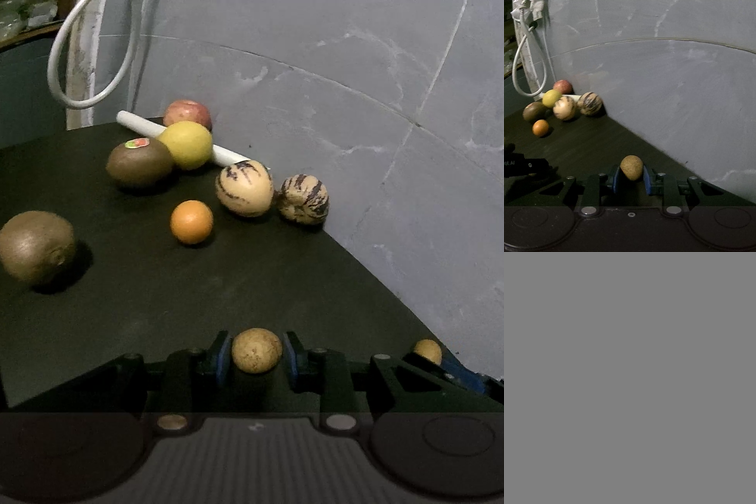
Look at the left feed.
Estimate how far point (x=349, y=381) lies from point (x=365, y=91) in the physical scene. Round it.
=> 9 inches
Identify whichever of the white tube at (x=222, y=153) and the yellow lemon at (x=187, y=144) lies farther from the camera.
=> the white tube
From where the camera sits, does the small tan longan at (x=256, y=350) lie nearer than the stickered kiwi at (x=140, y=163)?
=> yes
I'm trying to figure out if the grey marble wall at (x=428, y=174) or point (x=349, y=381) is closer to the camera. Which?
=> point (x=349, y=381)
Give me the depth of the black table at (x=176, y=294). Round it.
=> 7 inches
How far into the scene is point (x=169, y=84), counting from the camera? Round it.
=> 17 inches
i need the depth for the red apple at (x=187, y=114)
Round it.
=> 13 inches
